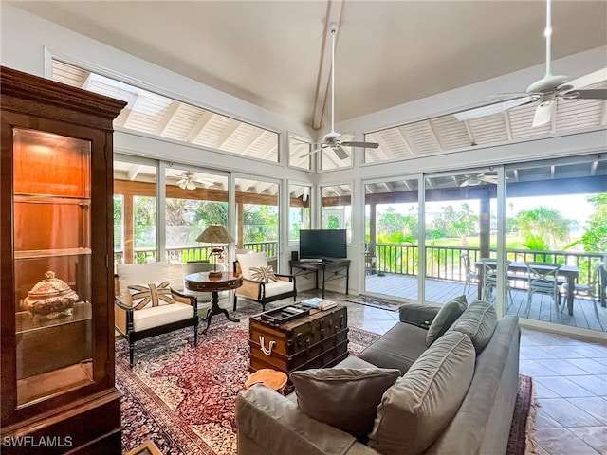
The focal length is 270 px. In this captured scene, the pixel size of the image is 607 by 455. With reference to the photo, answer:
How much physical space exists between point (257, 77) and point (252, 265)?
2.99 m

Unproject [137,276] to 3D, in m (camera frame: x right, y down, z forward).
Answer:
(-1.86, 0.55, 3.05)

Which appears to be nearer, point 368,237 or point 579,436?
point 579,436

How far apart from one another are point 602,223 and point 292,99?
4839 millimetres

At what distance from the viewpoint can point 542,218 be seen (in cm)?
377

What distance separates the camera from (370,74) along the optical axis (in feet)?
14.4

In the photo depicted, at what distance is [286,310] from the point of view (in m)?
2.73

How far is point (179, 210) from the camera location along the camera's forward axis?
402cm

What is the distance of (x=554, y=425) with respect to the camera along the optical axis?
1929 mm

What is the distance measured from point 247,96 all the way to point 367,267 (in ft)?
12.6

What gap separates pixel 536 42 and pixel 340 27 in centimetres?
243

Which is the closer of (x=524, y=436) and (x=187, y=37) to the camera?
(x=524, y=436)

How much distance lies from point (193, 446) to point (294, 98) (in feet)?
16.5

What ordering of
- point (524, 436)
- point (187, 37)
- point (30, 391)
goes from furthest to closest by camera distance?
point (187, 37) > point (524, 436) > point (30, 391)

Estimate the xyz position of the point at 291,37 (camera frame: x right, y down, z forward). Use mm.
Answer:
(-165, -2640, 3791)

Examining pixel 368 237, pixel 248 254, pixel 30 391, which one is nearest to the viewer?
pixel 30 391

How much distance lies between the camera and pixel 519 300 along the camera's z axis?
157 inches

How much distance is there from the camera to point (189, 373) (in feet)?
8.28

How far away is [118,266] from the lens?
296cm

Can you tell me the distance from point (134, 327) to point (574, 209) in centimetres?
539

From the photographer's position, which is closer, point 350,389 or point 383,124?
point 350,389

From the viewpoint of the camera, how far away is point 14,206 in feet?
4.58

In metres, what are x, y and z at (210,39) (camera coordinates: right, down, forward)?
(-1.20, -2.42, 3.52)
